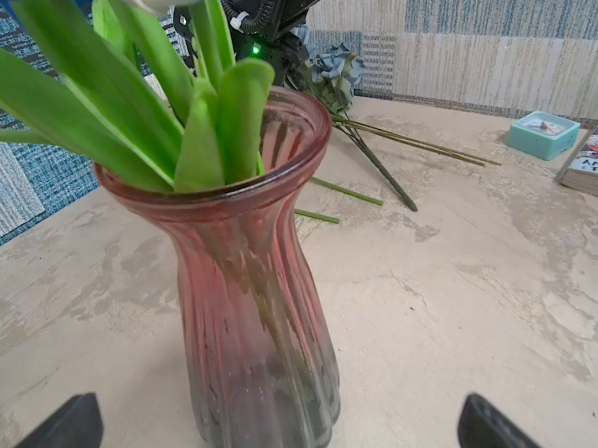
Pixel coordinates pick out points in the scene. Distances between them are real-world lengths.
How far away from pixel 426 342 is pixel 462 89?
52.0 cm

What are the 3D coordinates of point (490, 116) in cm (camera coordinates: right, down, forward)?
(30.9, -16.7, 61.9)

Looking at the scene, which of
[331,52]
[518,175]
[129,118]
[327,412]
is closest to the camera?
[129,118]

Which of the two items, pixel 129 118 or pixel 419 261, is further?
pixel 419 261

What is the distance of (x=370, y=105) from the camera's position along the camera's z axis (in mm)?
693

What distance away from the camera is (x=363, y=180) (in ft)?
1.68

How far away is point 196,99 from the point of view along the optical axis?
0.310ft

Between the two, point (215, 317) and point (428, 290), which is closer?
point (215, 317)

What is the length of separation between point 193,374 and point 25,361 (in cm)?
22.5

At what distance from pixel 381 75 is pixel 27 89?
2.407ft

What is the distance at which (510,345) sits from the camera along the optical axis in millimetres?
316

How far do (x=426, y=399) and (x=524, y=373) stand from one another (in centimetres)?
7.9

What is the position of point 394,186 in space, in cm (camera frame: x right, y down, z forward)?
(12.0, -4.7, 48.3)

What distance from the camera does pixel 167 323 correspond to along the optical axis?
0.35 meters

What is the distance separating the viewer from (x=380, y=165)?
51.0 centimetres

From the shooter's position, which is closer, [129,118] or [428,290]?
[129,118]

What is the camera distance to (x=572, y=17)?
548mm

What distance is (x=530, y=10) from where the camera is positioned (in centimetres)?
56.9

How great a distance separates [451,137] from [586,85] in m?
0.22

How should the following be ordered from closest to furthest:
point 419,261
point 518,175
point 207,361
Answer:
point 207,361 < point 419,261 < point 518,175

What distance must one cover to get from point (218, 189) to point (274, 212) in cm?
3.0

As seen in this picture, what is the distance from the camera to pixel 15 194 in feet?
1.64

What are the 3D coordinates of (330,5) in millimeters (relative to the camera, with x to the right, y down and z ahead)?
(61, -413, 730)
